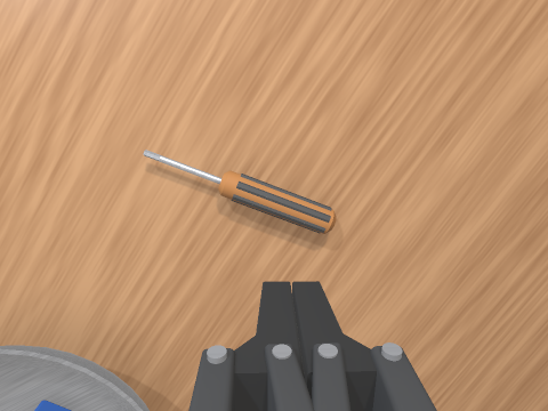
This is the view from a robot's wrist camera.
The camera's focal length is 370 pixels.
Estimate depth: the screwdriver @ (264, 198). 223mm
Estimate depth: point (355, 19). 219mm
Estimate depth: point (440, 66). 227mm
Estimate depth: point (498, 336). 273mm
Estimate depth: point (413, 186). 244mm
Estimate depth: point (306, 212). 226mm
